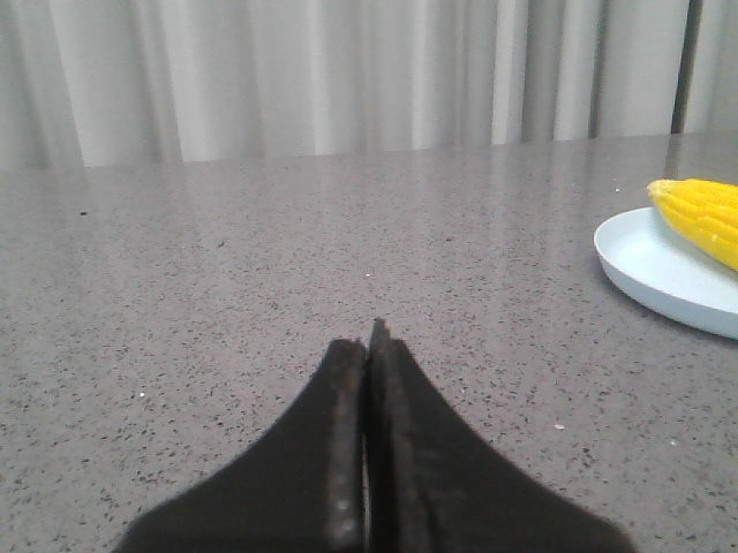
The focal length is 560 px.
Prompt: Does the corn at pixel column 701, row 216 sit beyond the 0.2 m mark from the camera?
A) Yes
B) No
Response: A) Yes

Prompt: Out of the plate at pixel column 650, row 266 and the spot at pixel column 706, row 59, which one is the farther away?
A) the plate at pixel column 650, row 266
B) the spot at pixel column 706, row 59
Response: B) the spot at pixel column 706, row 59

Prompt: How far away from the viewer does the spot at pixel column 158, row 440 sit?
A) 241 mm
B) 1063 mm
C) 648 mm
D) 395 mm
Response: A) 241 mm

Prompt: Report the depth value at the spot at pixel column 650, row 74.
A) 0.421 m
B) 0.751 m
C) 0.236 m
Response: B) 0.751 m

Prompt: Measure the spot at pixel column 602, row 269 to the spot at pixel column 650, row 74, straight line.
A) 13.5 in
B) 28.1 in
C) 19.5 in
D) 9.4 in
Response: C) 19.5 in

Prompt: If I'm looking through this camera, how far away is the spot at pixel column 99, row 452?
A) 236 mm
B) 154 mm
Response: A) 236 mm

